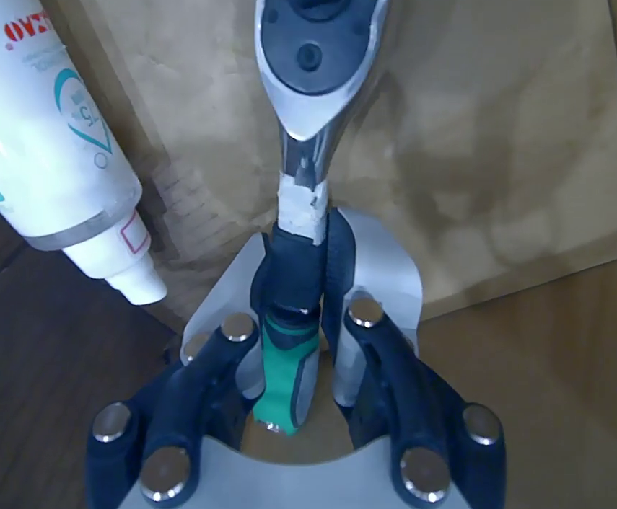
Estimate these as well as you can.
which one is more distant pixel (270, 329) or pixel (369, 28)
pixel (270, 329)
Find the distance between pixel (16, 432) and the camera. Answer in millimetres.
130
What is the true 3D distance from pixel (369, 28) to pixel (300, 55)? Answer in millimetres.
18
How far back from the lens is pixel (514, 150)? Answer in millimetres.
116
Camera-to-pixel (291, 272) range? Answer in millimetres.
113
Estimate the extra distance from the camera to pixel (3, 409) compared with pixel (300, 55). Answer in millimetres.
48
